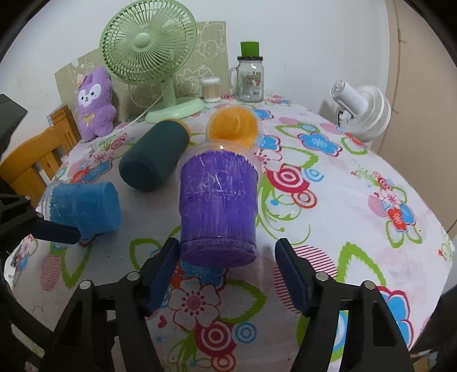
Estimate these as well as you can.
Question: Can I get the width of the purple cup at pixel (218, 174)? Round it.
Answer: Around 5 cm, I'd say.

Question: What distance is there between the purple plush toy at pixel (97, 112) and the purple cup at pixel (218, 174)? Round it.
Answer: About 48 cm, straight-line.

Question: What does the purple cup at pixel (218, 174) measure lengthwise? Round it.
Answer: It's 9 cm long.

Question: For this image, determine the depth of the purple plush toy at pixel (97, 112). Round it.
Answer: The purple plush toy at pixel (97, 112) sits about 35 cm away.

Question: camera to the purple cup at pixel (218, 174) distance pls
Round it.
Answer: Maybe 12 cm.

